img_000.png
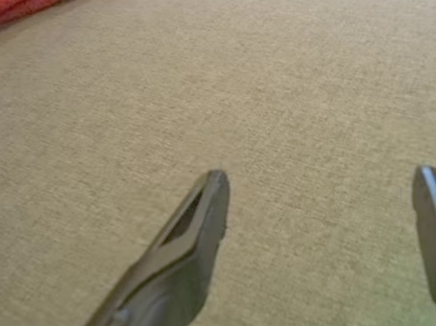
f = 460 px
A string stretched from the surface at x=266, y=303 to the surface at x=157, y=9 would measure 21 centimeters.
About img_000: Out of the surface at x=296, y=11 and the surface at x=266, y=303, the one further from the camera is the surface at x=296, y=11.
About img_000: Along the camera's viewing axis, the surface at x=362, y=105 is 18 centimeters out.
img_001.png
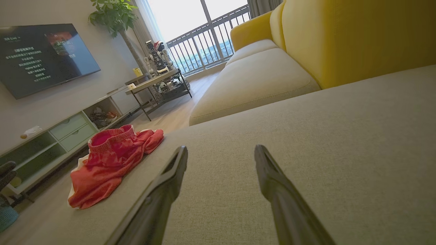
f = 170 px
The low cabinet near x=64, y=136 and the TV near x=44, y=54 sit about 121 centimeters from each other.
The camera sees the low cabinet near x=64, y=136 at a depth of 186 centimeters.
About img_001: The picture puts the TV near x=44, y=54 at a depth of 208 centimeters.
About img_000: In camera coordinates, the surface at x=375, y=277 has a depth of 13 centimeters.
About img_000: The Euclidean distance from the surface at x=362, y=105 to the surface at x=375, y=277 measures 8 centimeters.
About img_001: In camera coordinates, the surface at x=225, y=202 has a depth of 24 centimeters.
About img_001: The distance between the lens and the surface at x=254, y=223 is 21 centimeters.
